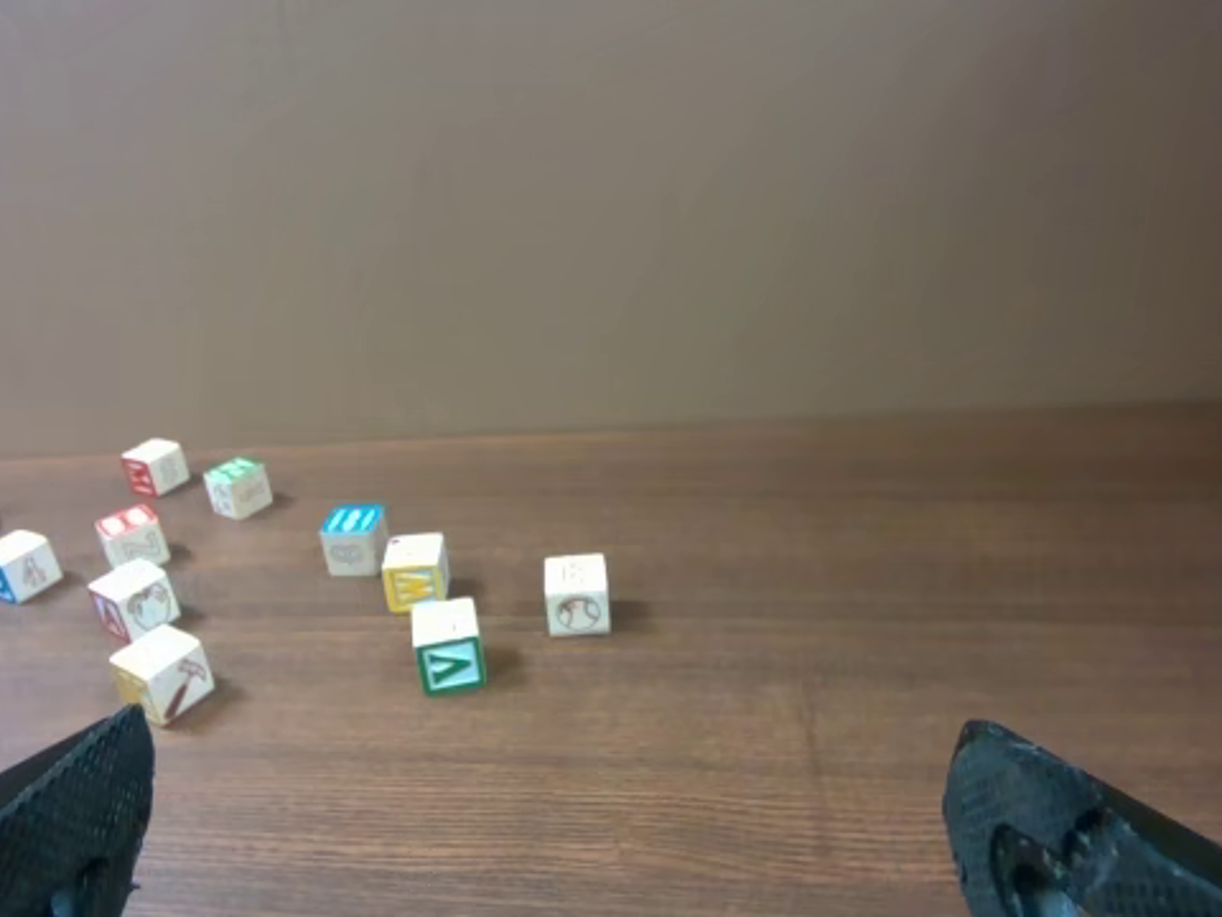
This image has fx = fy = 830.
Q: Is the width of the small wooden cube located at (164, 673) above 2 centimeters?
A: yes
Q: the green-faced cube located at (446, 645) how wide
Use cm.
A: about 2.8 centimeters
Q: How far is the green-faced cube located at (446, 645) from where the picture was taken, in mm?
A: about 369 millimeters
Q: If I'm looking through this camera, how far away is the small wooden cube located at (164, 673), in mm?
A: about 368 millimeters
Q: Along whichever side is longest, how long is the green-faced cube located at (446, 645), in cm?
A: about 4.0 centimeters
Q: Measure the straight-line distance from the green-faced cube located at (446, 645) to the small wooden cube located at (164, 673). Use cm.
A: about 12.7 centimeters
